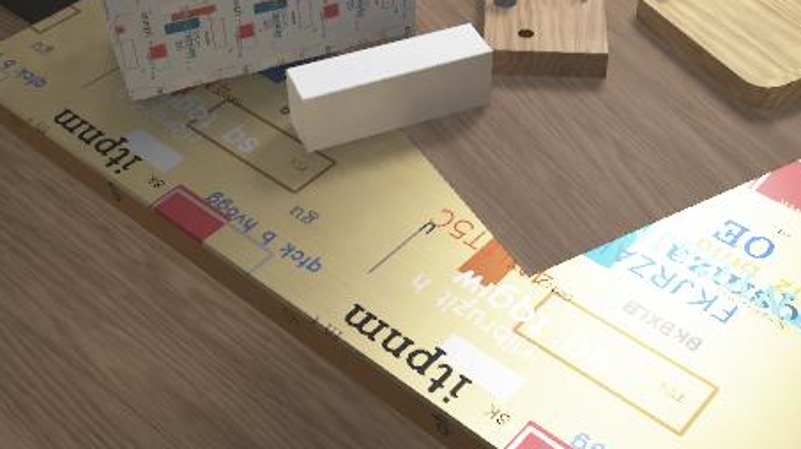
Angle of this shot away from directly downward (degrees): 45 deg
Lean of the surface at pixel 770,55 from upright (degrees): 90 deg
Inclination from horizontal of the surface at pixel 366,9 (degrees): 90 deg
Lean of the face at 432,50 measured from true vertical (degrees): 90 deg
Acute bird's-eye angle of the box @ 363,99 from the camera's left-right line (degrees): 22 deg
